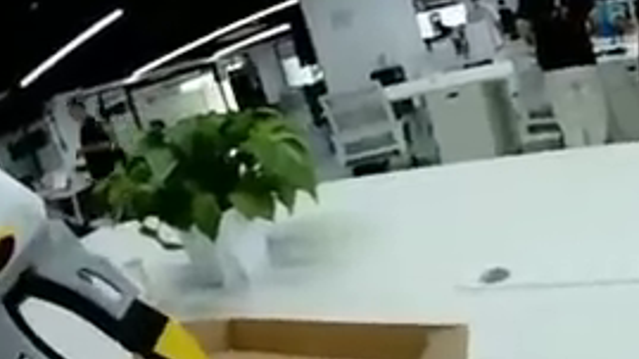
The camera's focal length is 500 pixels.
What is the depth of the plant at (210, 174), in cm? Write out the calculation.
Actual size ≈ 34.7 cm
Endpoints: (108, 209), (304, 143)
Size in pixels = √((304 − 108)² + (209 − 143)²) = 207 px
Distance = focal length × actual size ÷ size in pixels = 500 × 34.7 ÷ 207 = 83.8 cm
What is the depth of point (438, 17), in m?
5.532
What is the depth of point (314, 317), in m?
0.660
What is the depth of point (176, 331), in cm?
25.3
